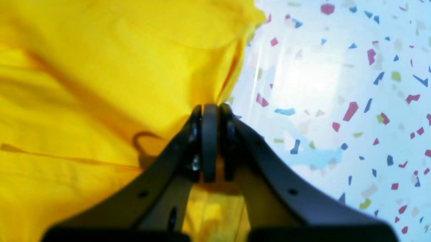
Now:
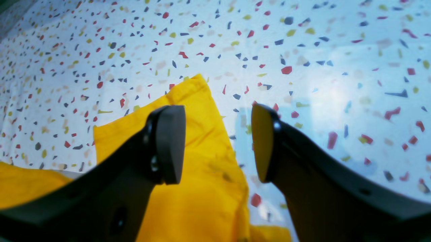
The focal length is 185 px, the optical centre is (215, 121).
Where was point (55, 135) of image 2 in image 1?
out of view
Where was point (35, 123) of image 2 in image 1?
out of view
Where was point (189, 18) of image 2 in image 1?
out of view
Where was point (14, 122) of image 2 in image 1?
out of view
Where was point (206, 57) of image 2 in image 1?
out of view
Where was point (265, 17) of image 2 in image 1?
out of view
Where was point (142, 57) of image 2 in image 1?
out of view
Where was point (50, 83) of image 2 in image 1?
out of view
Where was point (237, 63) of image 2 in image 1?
out of view
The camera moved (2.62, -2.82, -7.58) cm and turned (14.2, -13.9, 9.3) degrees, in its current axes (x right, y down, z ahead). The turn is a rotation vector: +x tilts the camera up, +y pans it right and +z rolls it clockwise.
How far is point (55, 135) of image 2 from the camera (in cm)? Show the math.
Match in image 1: out of view, so can't triangulate
Depth by eye ~ 31.3 cm
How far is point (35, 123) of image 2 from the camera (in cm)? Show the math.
Match in image 1: out of view, so can't triangulate
Depth by eye ~ 33.1 cm
